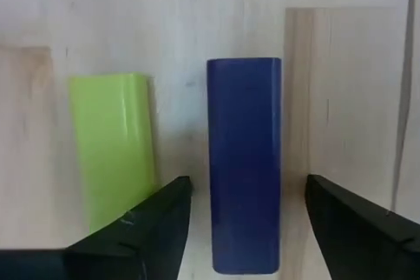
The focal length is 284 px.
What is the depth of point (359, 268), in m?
0.074
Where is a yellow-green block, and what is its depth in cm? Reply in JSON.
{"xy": [114, 145], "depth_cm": 9.5}
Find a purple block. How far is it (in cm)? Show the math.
Location: (244, 162)
Edge pixels: (244, 58), (244, 274)
Size in the image = 274 - 58 = 216 px
Physical size ~ 7.4 cm
Distance from the camera = focal length * physical size / size in the image = 284 * 7.4 / 216 = 9.7 cm
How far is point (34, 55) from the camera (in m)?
0.105
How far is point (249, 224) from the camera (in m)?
0.097
